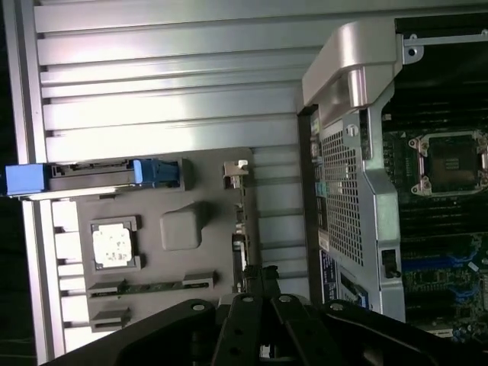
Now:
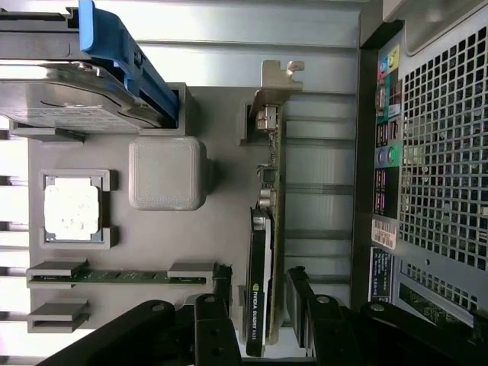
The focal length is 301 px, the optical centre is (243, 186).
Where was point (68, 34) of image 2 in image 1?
[127, 172]
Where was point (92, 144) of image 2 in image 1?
[120, 198]
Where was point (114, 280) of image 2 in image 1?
[147, 290]
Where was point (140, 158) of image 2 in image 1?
[166, 225]
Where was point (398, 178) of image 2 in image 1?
[326, 205]
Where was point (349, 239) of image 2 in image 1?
[305, 245]
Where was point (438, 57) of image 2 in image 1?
[334, 135]
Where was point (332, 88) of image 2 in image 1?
[283, 142]
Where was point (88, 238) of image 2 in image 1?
[125, 264]
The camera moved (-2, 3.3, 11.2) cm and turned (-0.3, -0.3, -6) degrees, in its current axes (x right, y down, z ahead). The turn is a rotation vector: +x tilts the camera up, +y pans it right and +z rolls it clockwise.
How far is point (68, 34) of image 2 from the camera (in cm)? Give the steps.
In image 1: (127, 172)
Lens distortion: small
Without the rotation = (127, 172) rotated by (0.3, 0.3, 6) degrees = (131, 159)
Disparity in y = 159 - 34 = 125 px
Pixels from centre = 159 - 186 = -27 px
Depth = (focal length * move down - pixels from centre * move ahead) / disparity = (301 * 3.3 - (-27) * 11.2) / 125 = (993.3 - (-302.4)) / 125 = 1295.7 / 125 = 10.4 cm
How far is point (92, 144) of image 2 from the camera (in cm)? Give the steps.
In image 1: (120, 198)
Lens distortion: small
Without the rotation = (120, 198) rotated by (0.3, 0.3, 6) degrees = (121, 184)
Disparity in y = 184 - 144 = 40 px
Pixels from centre = 184 - 186 = -2 px
Depth = (focal length * move down - pixels from centre * move ahead) / disparity = (301 * 3.3 - (-2) * 11.2) / 40 = (993.3 - (-22.4)) / 40 = 1015.7 / 40 = 25.4 cm
